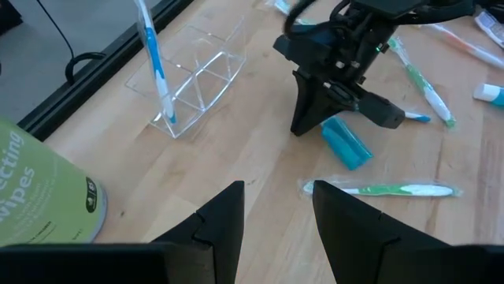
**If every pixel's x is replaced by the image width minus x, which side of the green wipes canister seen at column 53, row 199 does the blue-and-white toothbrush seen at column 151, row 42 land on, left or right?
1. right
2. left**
2. left

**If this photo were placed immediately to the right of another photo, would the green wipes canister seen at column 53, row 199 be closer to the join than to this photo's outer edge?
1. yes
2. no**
1. yes

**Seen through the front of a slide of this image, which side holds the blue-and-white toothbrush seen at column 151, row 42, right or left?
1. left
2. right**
1. left

